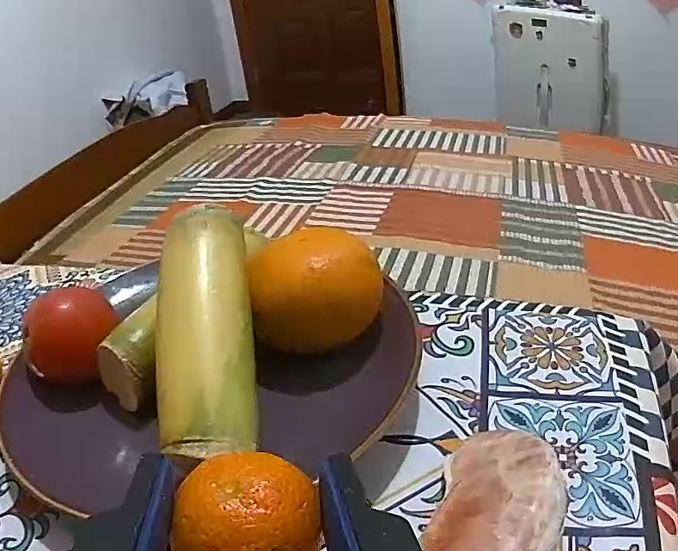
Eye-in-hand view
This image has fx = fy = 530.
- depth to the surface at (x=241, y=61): 275.8 centimetres
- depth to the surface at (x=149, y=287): 29.0 centimetres
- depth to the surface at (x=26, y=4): 138.5 centimetres
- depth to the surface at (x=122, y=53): 191.6 centimetres
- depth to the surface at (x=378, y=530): 8.7 centimetres
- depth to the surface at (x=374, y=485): 18.7 centimetres
